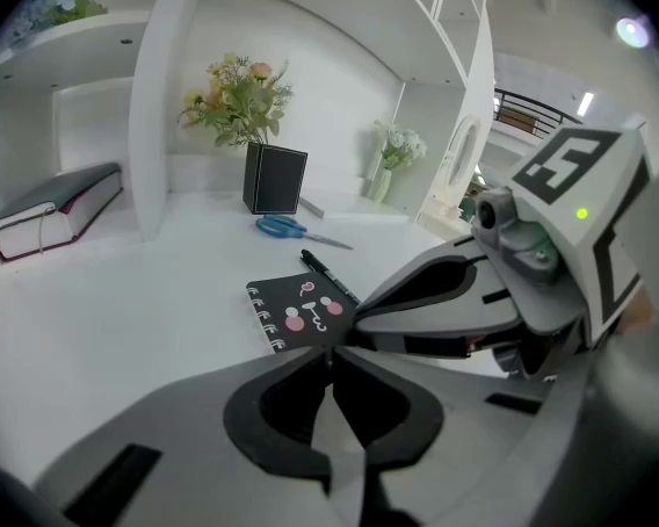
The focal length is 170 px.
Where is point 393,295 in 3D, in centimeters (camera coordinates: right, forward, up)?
(4.8, 12.5, -2.4)

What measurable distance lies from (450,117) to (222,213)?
707 millimetres

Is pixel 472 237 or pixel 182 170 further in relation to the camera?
pixel 182 170

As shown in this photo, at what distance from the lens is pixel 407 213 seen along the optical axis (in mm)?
603

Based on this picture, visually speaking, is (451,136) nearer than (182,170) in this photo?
No

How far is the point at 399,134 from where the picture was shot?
44.0 cm

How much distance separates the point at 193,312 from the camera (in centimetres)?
11.3

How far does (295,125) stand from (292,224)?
328mm

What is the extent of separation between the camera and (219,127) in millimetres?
243

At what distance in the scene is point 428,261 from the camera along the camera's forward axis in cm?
12.0

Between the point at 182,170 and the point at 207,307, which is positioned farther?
the point at 182,170

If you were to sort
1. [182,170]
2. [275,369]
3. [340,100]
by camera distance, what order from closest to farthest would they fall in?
[275,369] < [182,170] < [340,100]

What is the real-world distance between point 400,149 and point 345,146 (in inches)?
7.16

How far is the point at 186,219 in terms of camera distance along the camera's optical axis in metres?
0.219

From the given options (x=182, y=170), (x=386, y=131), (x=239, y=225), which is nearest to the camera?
(x=239, y=225)

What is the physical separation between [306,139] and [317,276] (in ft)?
1.463

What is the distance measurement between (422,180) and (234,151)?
57.9 cm

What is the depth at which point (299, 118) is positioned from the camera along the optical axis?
383 mm

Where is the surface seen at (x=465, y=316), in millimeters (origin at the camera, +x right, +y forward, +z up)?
(68, 73, -27)

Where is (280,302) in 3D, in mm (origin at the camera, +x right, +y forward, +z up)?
(-40, 138, -32)

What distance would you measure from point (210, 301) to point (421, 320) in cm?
15.4

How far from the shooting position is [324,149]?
480mm

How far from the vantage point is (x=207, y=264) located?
0.160m
